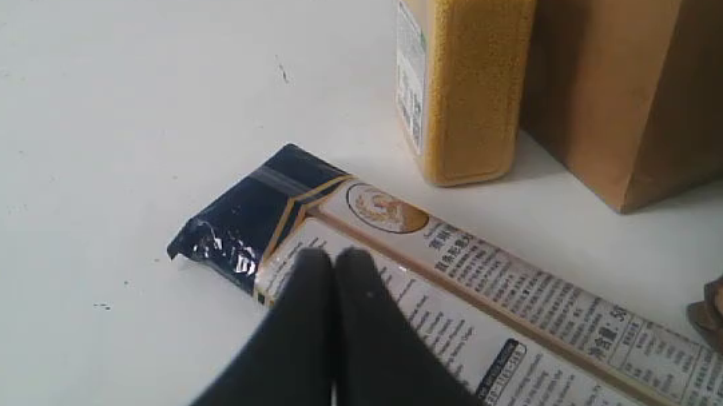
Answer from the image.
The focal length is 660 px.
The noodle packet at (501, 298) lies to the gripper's right.
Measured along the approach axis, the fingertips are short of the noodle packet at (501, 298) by 13.4cm.
